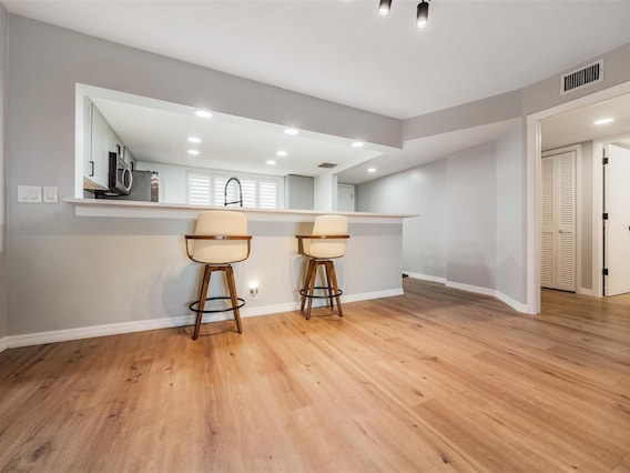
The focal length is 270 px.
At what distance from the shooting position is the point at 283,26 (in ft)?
6.72

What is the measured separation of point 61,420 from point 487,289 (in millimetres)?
4351

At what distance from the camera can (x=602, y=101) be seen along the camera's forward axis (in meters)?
2.20

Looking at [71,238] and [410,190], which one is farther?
[410,190]

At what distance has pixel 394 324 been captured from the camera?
95.7 inches

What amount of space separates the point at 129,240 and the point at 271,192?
461 centimetres

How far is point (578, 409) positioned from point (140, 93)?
11.9 feet

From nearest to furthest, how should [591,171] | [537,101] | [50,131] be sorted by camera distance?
[50,131], [537,101], [591,171]

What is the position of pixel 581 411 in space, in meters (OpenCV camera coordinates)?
(1.26, 0.83, 1.19)

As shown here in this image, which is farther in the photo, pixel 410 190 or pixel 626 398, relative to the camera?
pixel 410 190

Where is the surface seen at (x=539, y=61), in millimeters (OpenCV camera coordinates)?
(2060, -1597, 2324)

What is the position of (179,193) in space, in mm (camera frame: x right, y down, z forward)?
(-2888, -911, 5850)

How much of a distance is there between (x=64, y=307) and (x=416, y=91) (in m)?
3.83

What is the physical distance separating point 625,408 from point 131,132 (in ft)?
17.5

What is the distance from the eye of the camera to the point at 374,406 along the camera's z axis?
1274mm

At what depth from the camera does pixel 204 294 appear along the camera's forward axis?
2.21m

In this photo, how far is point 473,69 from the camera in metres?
2.48

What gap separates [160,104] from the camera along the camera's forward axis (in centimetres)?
251

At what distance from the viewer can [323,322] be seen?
8.32ft

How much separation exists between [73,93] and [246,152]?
277 centimetres

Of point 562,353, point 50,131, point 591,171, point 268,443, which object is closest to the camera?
point 268,443

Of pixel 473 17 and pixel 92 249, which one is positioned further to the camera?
pixel 92 249

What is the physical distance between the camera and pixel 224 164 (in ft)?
18.8
